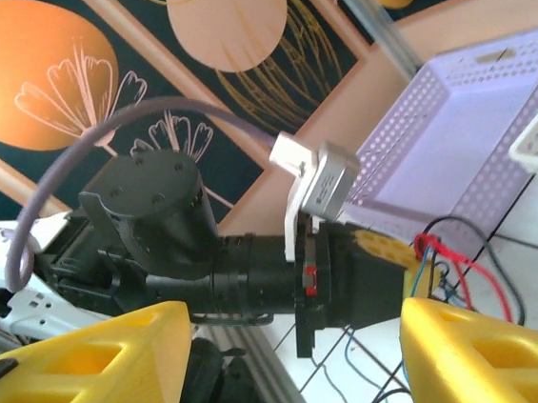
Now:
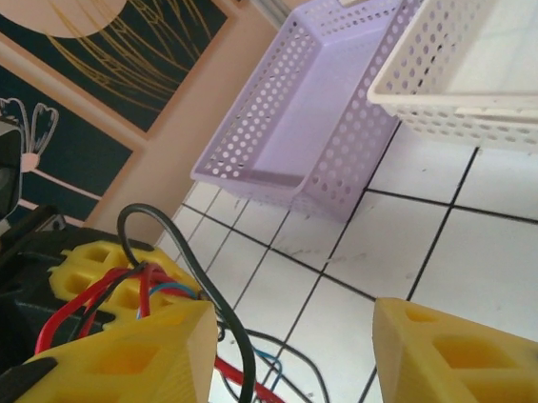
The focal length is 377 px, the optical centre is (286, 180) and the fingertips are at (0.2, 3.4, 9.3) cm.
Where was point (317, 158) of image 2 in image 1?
[456, 201]
